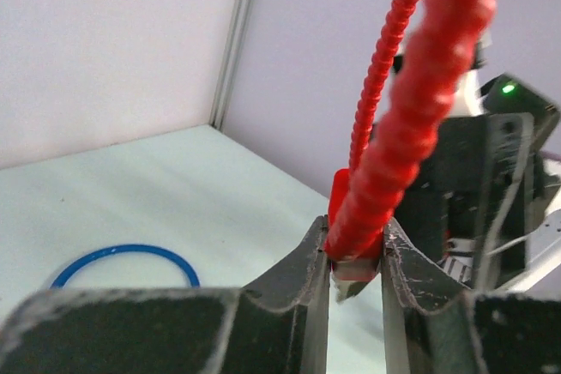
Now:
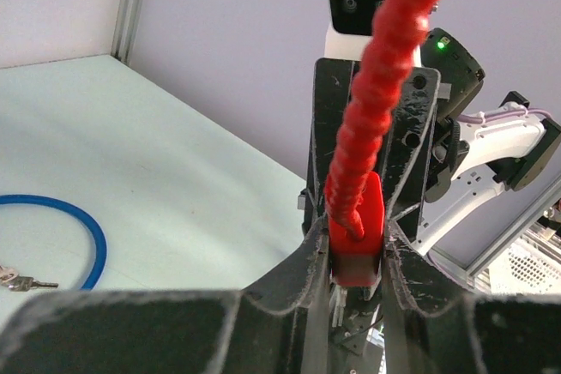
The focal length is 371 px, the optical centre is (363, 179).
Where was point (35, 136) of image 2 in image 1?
[149, 194]
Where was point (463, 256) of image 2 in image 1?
hidden
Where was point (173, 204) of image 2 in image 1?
[257, 253]
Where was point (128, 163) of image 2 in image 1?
[220, 216]
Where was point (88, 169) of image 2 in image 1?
[188, 221]
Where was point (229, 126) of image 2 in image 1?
[307, 181]
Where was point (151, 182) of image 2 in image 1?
[239, 233]
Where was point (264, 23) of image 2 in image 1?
[338, 85]
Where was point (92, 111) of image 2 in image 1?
[192, 171]
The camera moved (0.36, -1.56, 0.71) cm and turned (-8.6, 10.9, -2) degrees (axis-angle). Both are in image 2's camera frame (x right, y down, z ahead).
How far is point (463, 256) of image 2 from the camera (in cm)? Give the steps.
Same point in image 1: hidden, so can't triangulate
Depth ≈ 91.9 cm
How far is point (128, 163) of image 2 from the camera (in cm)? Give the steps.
Same point in image 1: (220, 216)
Lens distortion: small
Corrected for the turn = (220, 216) rotated by (8.6, -10.9, 2) degrees = (132, 154)
Shift in y = 154 − 163 = -9 px, too small to triangulate
Depth ≈ 63.9 cm
